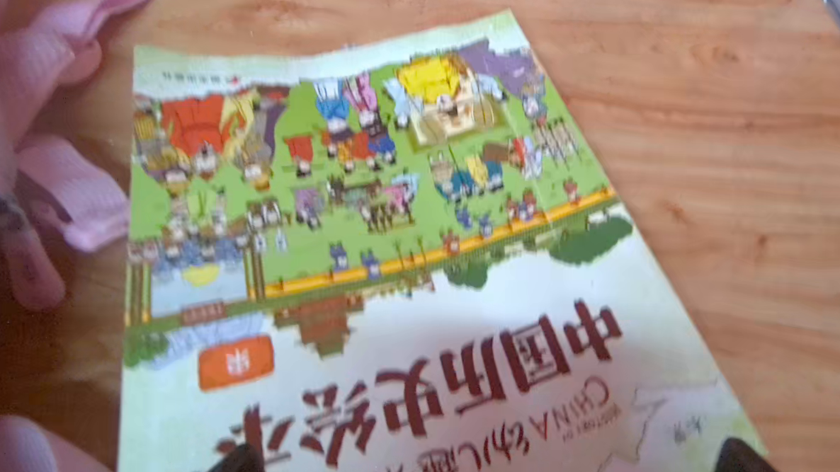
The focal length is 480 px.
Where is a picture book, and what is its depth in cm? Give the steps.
Position in the image: (403, 305)
Opposite edges: (124, 354), (678, 300)
Apparent size = sqrt((678 - 124)**2 + (354 - 300)**2) = 557 px
Physical size ~ 20.0 cm
Depth = focal length * physical size / apparent size = 480 * 20.0 / 557 = 17.2 cm
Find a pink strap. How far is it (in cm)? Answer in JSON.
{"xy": [82, 187], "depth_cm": 18.9}
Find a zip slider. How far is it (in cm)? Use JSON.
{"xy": [35, 279], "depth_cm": 17.2}
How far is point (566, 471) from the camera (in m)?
0.16
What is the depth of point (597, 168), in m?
0.22
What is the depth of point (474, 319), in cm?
18.4
